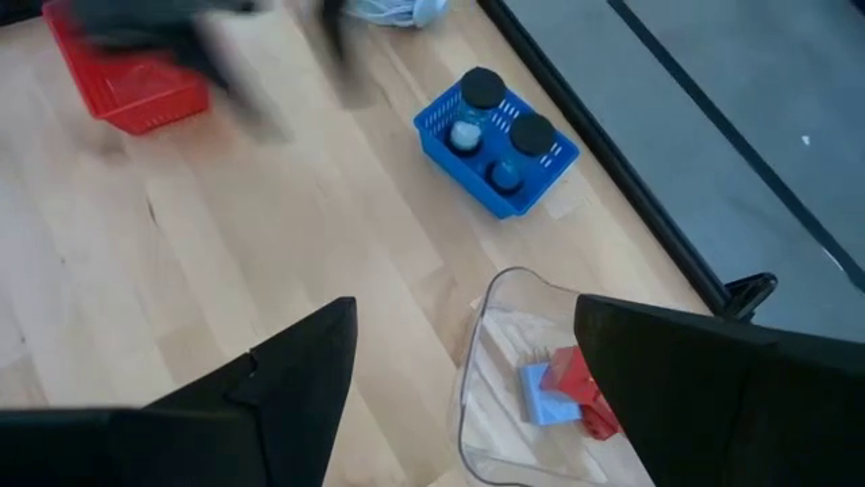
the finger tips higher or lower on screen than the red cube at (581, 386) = higher
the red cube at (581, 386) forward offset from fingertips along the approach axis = 209 millimetres
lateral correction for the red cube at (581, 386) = right
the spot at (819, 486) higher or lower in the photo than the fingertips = lower
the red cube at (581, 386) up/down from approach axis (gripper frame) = 189 millimetres down
